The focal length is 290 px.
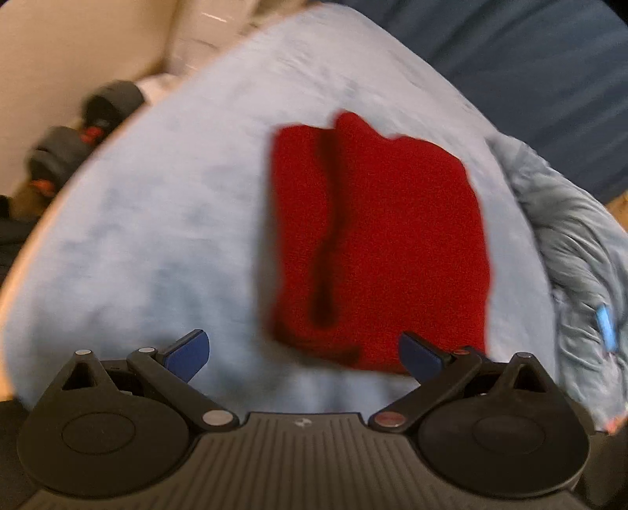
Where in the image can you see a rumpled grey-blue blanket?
(576, 251)

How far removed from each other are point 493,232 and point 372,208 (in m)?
0.492

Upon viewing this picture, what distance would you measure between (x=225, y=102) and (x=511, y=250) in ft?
2.273

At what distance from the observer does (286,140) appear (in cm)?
30.8

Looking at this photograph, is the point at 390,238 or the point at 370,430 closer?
the point at 370,430

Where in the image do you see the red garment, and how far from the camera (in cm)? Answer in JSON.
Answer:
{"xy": [377, 243], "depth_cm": 22.9}

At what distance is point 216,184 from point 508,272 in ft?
2.008

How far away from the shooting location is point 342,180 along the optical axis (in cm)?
26.2

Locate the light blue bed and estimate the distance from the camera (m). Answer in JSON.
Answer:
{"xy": [163, 235], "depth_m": 0.218}

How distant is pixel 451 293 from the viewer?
0.814ft

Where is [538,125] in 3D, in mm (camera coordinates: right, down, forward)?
(1197, -702, 1014)

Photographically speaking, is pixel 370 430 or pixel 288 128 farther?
pixel 288 128

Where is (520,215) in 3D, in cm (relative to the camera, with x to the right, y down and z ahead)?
(71.0, -15.5, 76.3)

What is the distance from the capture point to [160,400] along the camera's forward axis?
0.067 m

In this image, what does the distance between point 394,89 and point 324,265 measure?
64.2cm

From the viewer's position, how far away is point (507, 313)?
469 mm

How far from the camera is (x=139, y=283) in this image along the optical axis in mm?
194

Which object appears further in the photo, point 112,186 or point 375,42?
point 375,42

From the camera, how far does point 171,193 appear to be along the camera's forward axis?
236mm

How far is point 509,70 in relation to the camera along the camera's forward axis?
34.51 inches
